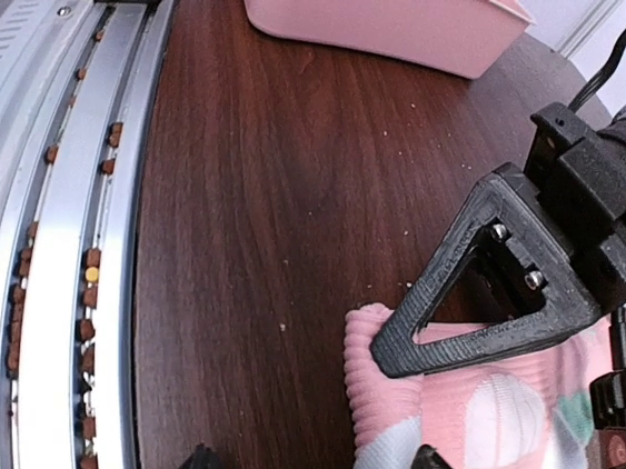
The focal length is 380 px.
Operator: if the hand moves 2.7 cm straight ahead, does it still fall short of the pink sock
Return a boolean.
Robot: true
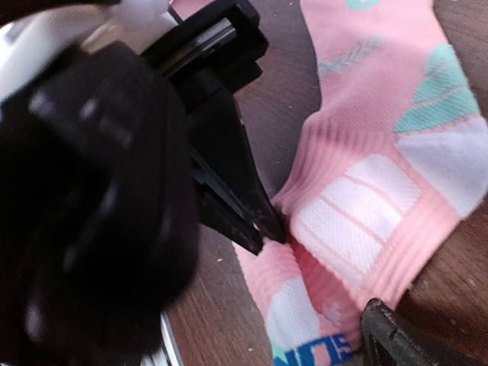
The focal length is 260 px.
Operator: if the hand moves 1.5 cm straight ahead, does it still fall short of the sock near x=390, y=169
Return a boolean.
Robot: true
